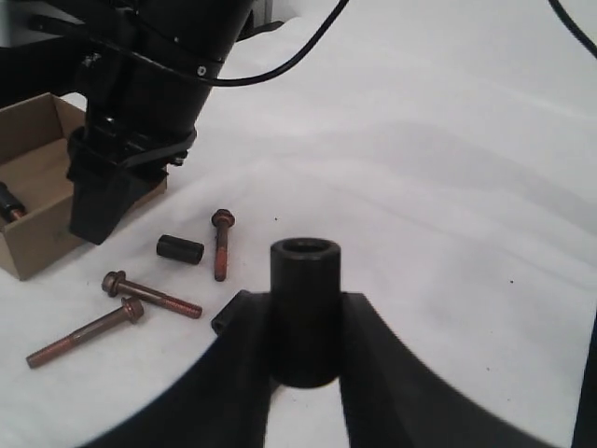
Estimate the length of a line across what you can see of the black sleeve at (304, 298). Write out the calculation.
Actual span ≈ 3.7 cm
Edge pixels: (304, 237), (304, 387)
Span in pixels = 387 − 237 = 150 px
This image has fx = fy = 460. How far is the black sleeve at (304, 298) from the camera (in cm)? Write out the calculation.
Distance = focal length × actual span / span in pixels = 460 × 3.7 / 150 = 11.3 cm
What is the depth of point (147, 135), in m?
0.25
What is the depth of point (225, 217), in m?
0.40
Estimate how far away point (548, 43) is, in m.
0.68
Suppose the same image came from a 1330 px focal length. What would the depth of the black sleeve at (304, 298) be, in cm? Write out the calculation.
Distance = focal length × actual span / span in pixels = 1330 × 3.7 / 150 = 32.8 cm
